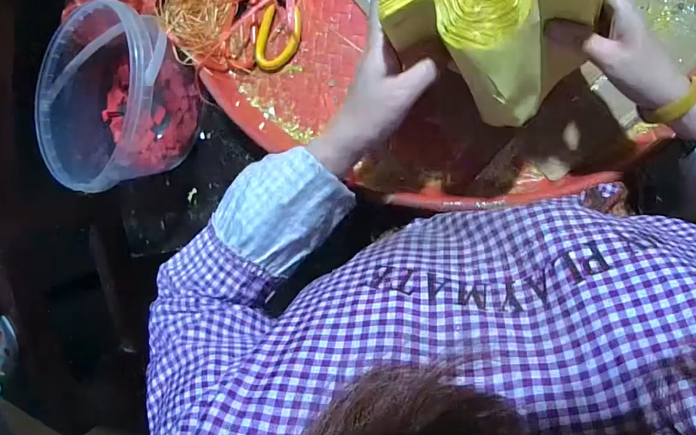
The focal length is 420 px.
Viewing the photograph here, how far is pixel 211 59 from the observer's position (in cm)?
45.3

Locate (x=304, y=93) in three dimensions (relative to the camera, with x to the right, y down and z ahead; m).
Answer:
(-0.051, -0.136, 0.451)

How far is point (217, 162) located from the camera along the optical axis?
0.51 metres

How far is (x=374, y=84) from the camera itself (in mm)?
291

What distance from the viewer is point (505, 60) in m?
0.23

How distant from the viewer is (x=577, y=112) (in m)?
0.36

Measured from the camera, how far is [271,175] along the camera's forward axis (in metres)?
0.34

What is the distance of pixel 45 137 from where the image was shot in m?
0.45

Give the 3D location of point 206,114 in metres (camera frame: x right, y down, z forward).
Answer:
(-0.184, -0.125, 0.503)

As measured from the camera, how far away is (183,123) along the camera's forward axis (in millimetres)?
506

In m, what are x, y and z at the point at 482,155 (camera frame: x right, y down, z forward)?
(0.133, -0.060, 0.395)

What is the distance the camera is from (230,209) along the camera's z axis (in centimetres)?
34.8
